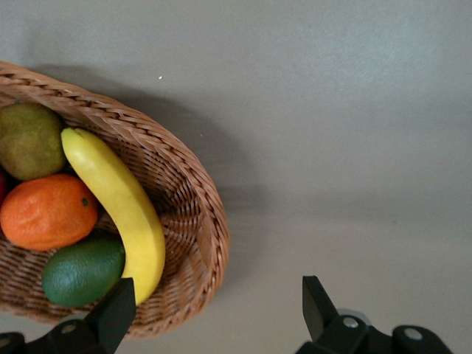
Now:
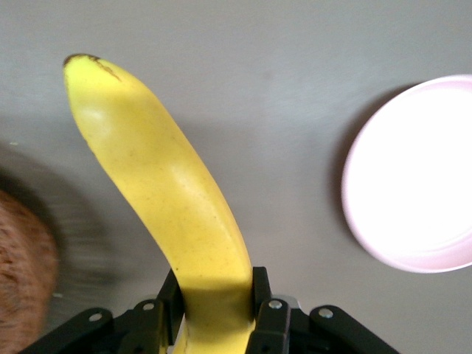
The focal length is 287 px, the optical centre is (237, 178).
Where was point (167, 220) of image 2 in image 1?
moved
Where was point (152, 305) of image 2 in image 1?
on the gripper
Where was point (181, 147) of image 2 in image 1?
moved
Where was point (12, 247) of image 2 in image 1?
[197, 183]
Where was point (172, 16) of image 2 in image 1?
out of view
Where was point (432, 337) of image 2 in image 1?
out of view
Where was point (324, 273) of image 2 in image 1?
out of view
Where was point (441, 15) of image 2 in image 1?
out of view
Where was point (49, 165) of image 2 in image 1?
[200, 101]
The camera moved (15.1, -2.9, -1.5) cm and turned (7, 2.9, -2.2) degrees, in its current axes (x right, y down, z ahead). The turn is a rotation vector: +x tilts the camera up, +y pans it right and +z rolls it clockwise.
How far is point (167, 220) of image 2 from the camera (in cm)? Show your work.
Same point in image 1: it moved, so can't triangulate
Depth by eye ≈ 11.6 cm
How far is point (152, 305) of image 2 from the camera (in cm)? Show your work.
Same point in image 1: it moves with the camera, so can't triangulate
Depth by eye ≈ 11.7 cm
